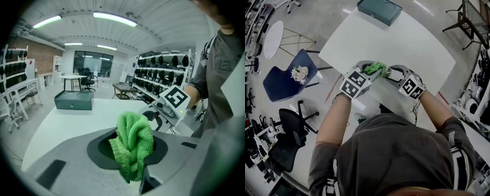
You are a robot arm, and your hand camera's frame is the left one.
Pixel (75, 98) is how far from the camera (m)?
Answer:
approx. 0.293 metres
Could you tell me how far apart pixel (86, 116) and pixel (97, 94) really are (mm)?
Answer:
approx. 2478 millimetres
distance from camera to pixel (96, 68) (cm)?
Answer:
approx. 441.1 centimetres
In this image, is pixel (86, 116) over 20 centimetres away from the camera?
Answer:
yes
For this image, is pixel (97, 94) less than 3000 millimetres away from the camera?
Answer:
yes
